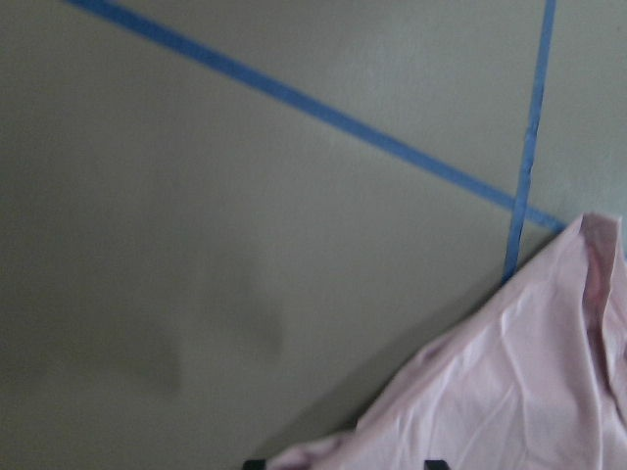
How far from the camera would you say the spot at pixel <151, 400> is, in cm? 18.8 centimeters
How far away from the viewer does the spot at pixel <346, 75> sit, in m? 0.224 meters
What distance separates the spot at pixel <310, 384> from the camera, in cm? 21.6 centimeters
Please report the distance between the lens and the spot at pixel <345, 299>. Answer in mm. 225 millimeters
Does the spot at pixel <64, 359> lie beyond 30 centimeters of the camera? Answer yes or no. No
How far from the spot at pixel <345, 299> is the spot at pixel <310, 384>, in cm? 4.4 centimeters
